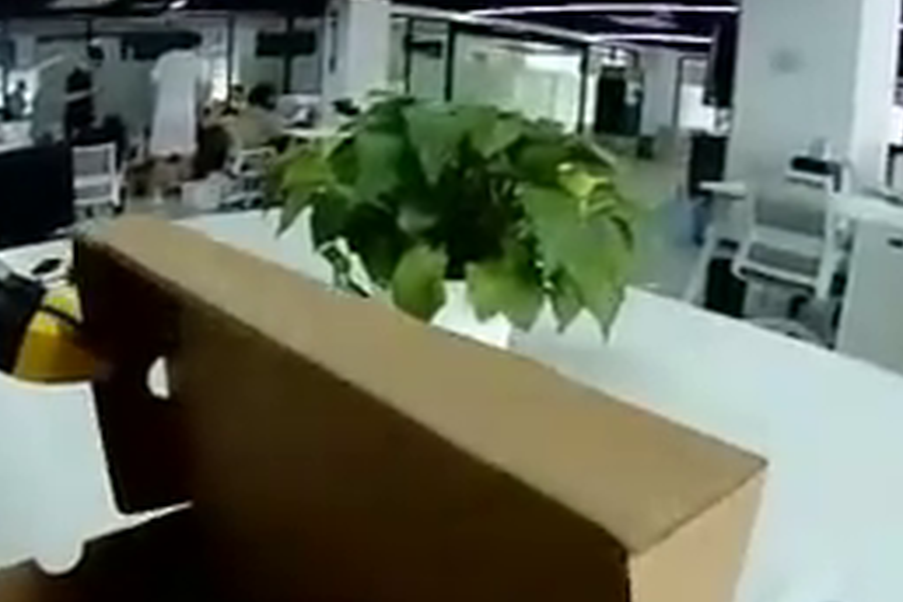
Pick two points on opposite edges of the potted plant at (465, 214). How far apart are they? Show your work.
Actual size ≈ 34.8 cm
Endpoints: (282, 198), (637, 230)
Size in the image = √((637 - 282)² + (230 - 198)²) = 356 px
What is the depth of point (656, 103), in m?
5.667
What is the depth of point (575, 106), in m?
5.768
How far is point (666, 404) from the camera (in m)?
0.768
